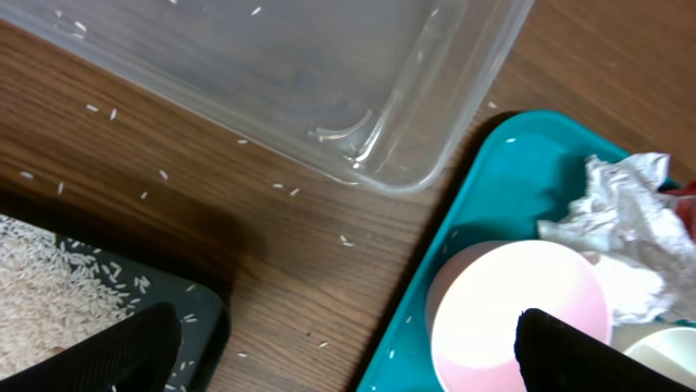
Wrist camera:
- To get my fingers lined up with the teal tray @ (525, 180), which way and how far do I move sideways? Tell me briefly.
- 12.8 cm to the right.
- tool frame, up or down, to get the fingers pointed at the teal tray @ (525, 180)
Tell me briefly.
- Move the gripper down.
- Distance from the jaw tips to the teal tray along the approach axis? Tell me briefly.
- Estimated 16.3 cm.
